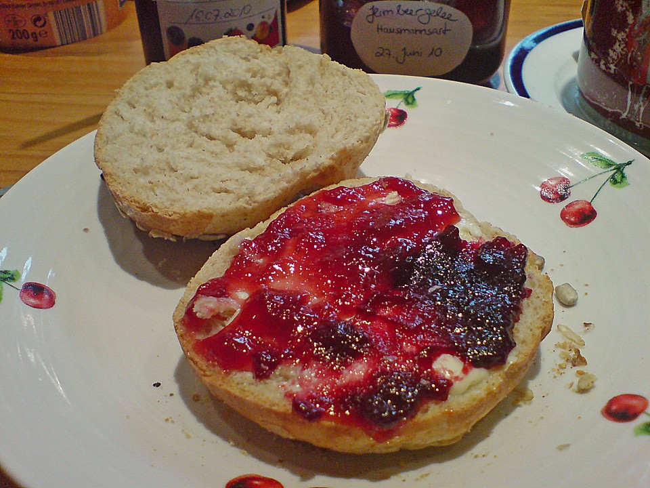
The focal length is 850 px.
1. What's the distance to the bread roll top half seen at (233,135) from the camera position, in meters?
about 0.251 meters
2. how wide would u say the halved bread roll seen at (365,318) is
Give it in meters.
about 0.089 meters
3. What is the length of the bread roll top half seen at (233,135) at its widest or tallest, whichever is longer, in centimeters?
about 8.7 centimeters
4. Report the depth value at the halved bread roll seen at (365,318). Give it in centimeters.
about 19.8 centimeters
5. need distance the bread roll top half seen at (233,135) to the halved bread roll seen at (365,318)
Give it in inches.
about 3.2 inches
